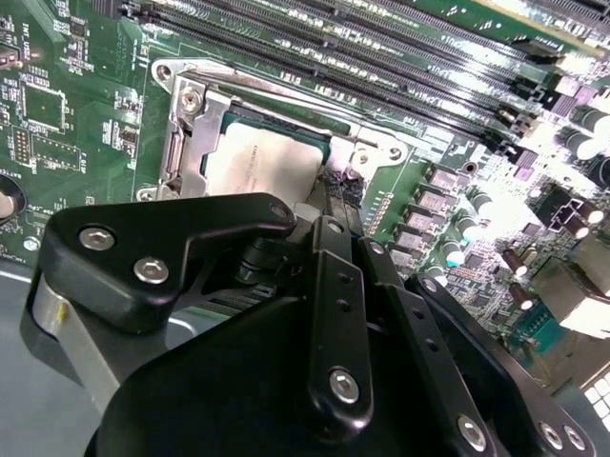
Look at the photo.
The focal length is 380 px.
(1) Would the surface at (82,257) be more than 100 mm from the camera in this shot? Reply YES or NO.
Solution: NO
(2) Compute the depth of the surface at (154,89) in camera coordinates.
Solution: 144 mm
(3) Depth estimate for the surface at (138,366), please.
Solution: 65 mm
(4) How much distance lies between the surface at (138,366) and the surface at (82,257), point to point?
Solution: 22 mm
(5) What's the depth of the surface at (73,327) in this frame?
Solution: 70 mm
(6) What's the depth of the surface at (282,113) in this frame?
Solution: 145 mm
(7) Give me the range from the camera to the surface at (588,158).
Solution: 143 mm
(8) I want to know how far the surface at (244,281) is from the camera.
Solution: 107 mm
